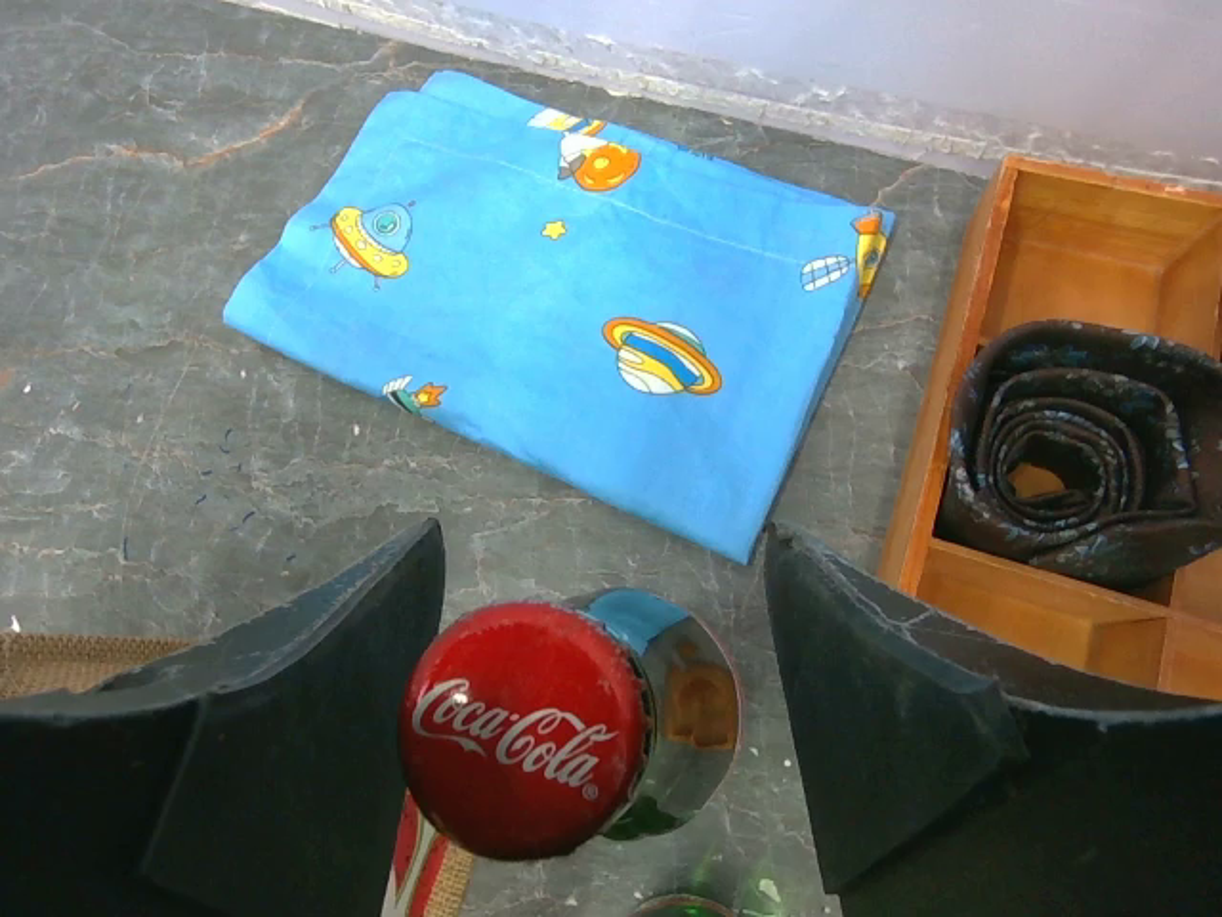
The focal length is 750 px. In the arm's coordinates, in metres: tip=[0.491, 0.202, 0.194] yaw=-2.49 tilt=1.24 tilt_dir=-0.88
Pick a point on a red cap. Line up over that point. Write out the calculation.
Red cap: at (526, 755)
Spot straight below the gripper: (650, 644)
Gap right in the picture ≈ -0.001 m
Gap up in the picture ≈ -0.037 m
Picture right, in the arm's axes = (cos(yaw), sin(yaw)) = (cos(-2.49), sin(-2.49)) = (-0.795, -0.606)
Picture up, in the arm's axes = (-sin(yaw), cos(yaw)) = (0.606, -0.795)
Move = gap right × picture right + gap up × picture up = -0.001 × (-0.795, -0.606) + (-0.037) × (0.606, -0.795) = (-0.022, 0.030) m
Target = tip + move = (0.491, 0.202) + (-0.022, 0.030) = (0.469, 0.232) m
Distance to move = √((-0.022)² + 0.030²) = 0.037 m
Lined up before moving (within 0.02 m)? 0.037 ≥ 0.02, so no
